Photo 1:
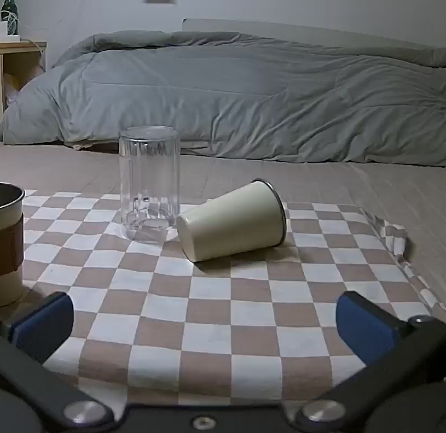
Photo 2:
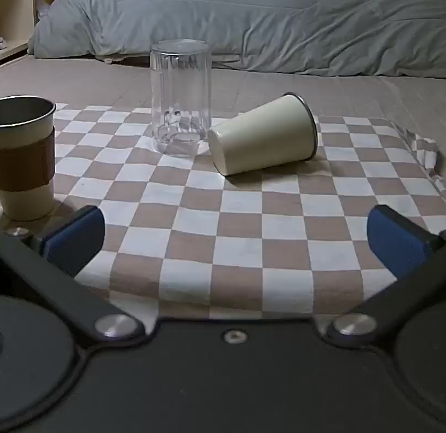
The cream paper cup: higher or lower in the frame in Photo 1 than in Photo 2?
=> lower
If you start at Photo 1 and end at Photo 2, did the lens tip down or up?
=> down
